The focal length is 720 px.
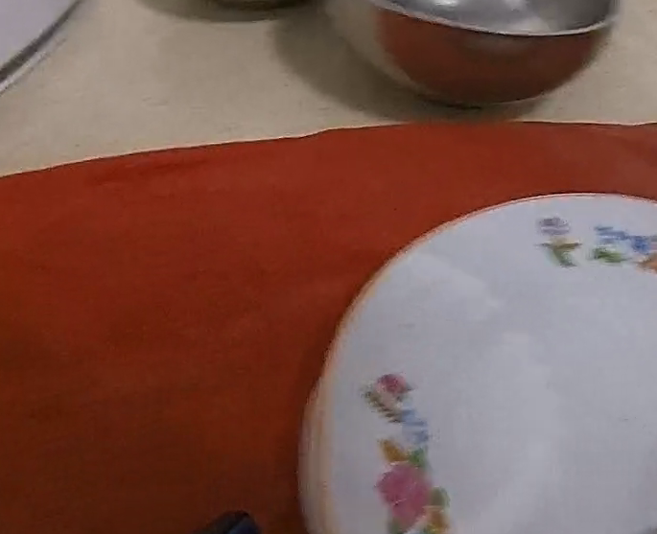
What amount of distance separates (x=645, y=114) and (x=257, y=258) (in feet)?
0.616

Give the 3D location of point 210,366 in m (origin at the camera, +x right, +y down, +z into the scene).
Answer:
(-0.032, 0.026, 0.187)

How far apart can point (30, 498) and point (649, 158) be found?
23.6cm

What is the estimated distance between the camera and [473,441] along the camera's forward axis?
153 millimetres

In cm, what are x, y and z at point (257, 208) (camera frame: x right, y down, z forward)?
(-2.3, -1.9, 22.5)

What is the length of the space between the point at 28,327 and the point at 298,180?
3.82 inches

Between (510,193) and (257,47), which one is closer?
(510,193)

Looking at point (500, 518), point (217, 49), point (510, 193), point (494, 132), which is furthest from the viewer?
point (217, 49)

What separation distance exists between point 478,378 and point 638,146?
0.474 feet

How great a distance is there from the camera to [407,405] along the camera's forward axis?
15.5cm

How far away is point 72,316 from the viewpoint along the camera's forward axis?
19.7 centimetres

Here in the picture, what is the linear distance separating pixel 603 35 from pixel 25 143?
8.59 inches

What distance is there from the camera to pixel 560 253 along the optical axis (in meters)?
0.180

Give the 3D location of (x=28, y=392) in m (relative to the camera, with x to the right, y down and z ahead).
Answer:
(-0.083, 0.031, 0.180)

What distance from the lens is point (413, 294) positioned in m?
0.169

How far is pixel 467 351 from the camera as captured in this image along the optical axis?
165 millimetres

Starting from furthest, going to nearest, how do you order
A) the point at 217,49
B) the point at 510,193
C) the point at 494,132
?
1. the point at 217,49
2. the point at 494,132
3. the point at 510,193

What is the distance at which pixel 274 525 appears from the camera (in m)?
0.156

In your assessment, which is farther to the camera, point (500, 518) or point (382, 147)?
point (382, 147)

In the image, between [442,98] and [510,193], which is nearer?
[510,193]

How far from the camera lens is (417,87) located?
0.254 m

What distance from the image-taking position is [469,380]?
162 mm

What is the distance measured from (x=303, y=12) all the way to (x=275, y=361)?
0.202m
